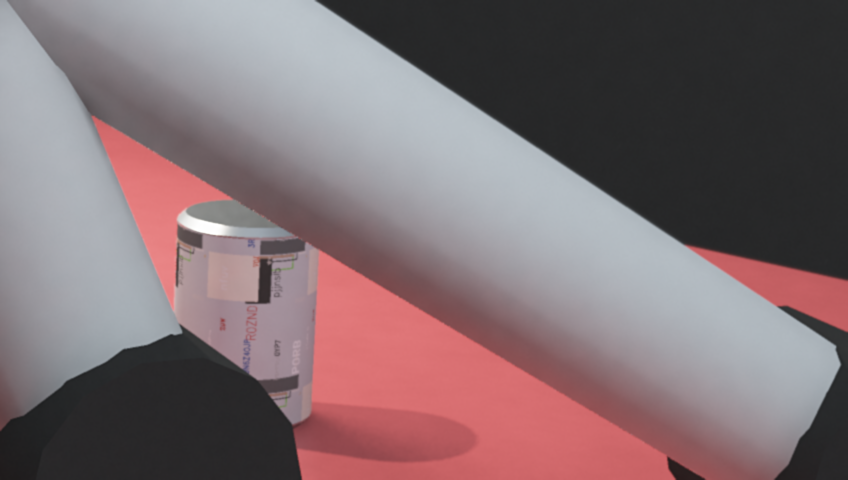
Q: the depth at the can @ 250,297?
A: 3.9 feet
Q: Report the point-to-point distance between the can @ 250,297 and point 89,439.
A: 1.5 feet
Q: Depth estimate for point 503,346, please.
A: 2.8 feet
